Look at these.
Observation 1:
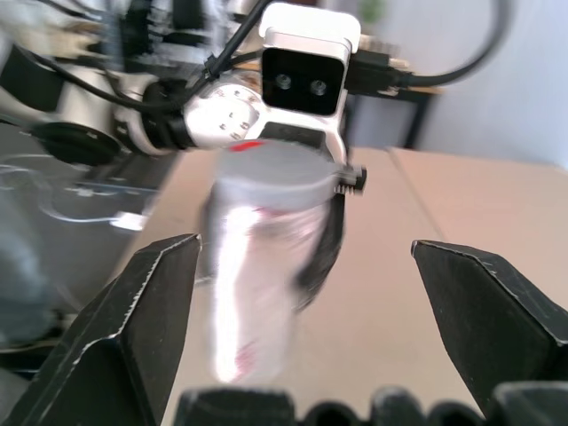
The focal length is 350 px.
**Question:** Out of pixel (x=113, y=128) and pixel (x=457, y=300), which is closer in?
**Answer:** pixel (x=457, y=300)

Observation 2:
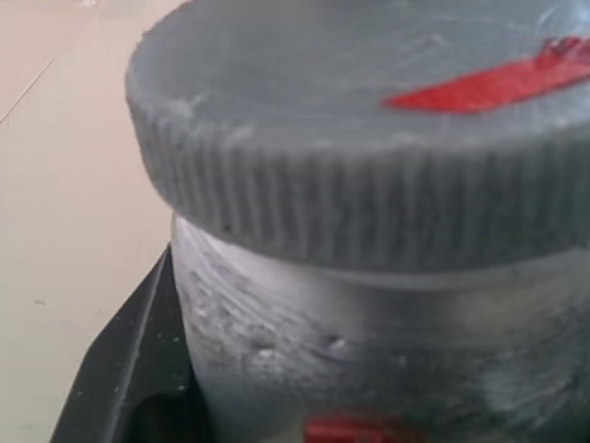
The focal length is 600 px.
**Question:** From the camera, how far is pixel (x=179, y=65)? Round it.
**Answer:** about 6cm

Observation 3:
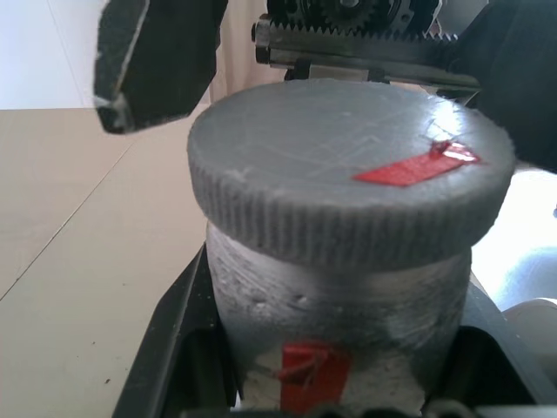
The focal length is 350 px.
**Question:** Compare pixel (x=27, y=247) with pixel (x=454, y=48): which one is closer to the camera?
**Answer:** pixel (x=454, y=48)

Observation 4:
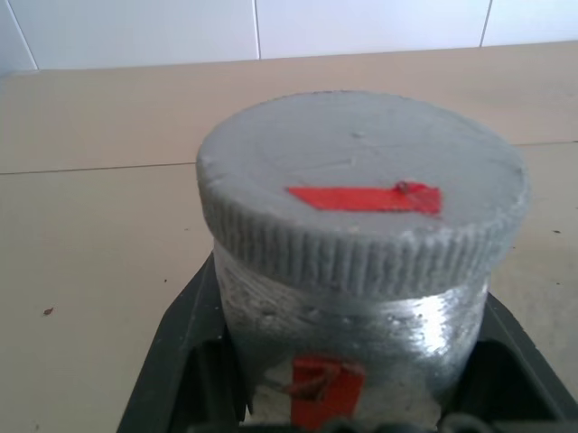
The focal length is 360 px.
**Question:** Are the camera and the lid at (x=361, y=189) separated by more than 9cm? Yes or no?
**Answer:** no

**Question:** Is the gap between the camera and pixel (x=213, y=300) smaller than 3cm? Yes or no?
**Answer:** no

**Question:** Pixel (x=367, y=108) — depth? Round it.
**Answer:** about 7cm

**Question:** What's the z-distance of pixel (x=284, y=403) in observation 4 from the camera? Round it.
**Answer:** about 6cm

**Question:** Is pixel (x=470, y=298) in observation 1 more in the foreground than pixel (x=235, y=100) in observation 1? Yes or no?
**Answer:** yes

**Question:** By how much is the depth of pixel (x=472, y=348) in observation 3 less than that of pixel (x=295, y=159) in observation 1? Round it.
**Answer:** 8cm

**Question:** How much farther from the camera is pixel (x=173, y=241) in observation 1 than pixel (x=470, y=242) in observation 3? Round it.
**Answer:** 3cm

